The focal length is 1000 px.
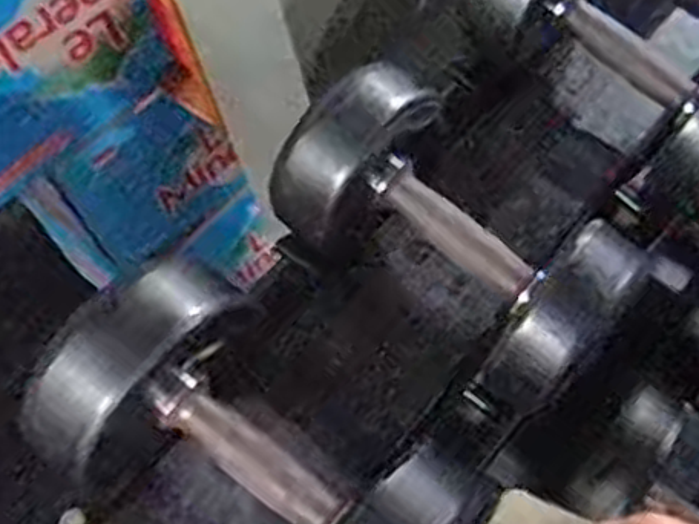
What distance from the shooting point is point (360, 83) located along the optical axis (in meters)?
0.70

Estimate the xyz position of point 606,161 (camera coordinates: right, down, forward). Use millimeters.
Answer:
(219, -86, 836)

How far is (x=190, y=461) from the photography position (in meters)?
0.70

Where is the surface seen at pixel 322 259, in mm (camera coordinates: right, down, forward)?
(-18, -2, 729)

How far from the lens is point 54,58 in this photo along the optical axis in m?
1.21

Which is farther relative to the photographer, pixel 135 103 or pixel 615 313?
pixel 135 103

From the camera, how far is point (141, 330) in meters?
0.66

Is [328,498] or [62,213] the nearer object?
[328,498]

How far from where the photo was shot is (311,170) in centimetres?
70.6

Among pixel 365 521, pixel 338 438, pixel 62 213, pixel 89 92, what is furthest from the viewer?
pixel 62 213

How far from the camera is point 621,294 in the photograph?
636 millimetres

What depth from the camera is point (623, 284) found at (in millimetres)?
640

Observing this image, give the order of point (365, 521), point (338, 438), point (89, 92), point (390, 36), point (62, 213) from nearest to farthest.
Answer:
point (365, 521) < point (338, 438) < point (390, 36) < point (89, 92) < point (62, 213)

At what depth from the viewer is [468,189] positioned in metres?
0.76

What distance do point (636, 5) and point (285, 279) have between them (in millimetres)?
481

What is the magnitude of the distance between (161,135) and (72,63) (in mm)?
178

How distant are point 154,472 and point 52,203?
77.6 cm

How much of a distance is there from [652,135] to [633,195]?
52mm

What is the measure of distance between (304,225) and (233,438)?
15.8 centimetres

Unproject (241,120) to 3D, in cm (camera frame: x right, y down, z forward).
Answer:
(-11.7, -15.8, 115.7)

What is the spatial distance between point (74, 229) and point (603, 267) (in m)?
0.99

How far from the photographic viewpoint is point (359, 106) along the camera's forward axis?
70.2cm

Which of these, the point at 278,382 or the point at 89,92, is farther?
the point at 89,92
